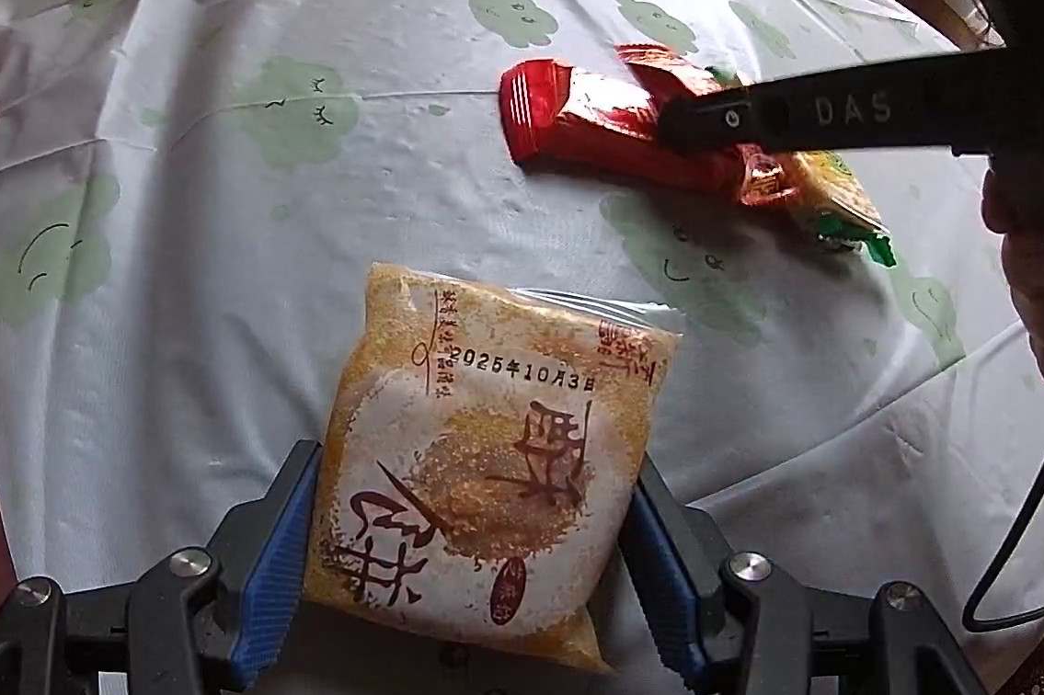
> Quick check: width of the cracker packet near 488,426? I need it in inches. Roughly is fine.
2
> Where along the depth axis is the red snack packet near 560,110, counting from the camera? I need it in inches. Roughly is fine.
7
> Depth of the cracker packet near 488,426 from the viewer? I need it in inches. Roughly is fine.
4
